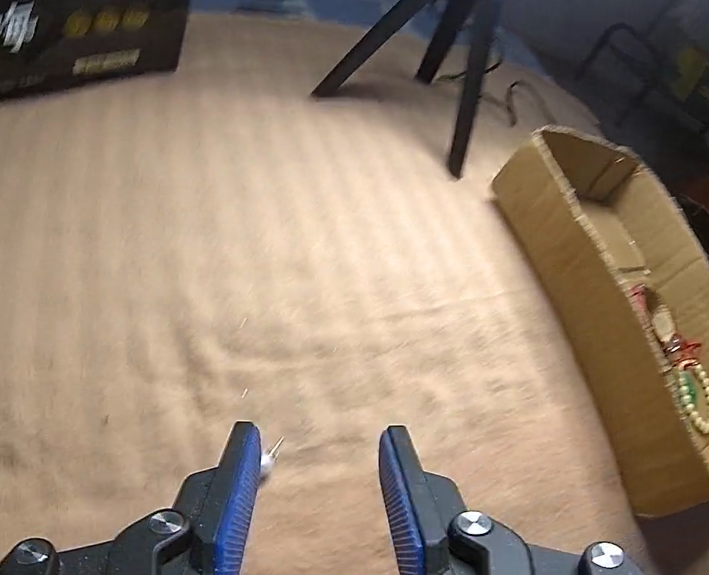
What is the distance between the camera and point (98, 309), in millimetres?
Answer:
182 millimetres
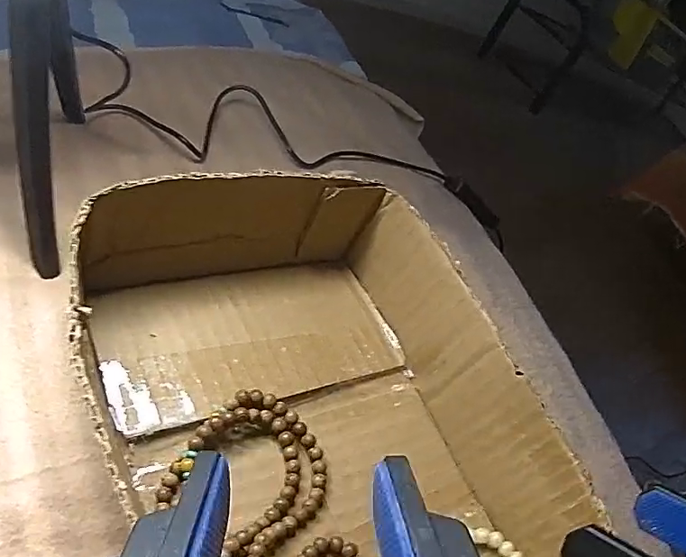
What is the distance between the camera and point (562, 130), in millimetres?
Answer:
1679 millimetres
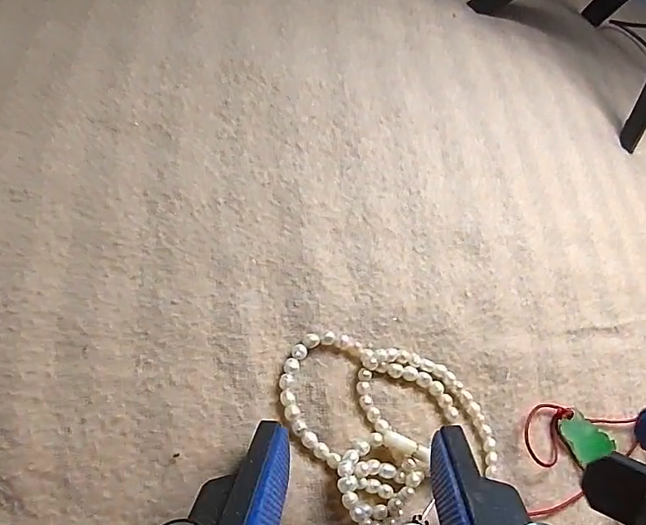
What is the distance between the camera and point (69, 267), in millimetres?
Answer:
131 millimetres
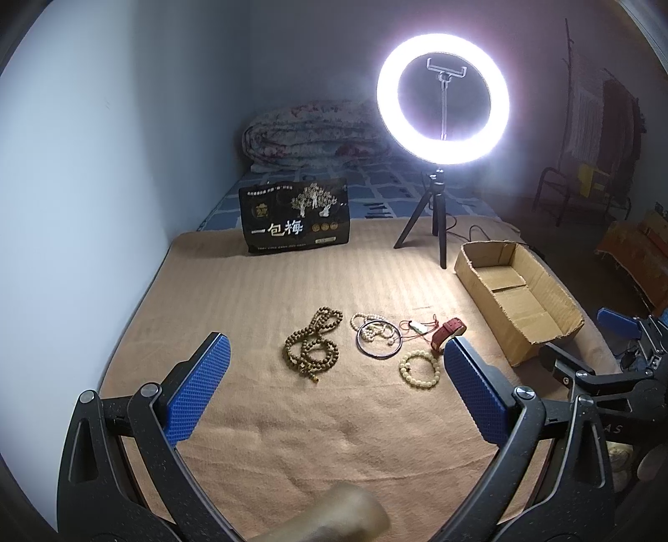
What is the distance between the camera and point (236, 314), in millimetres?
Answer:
424 millimetres
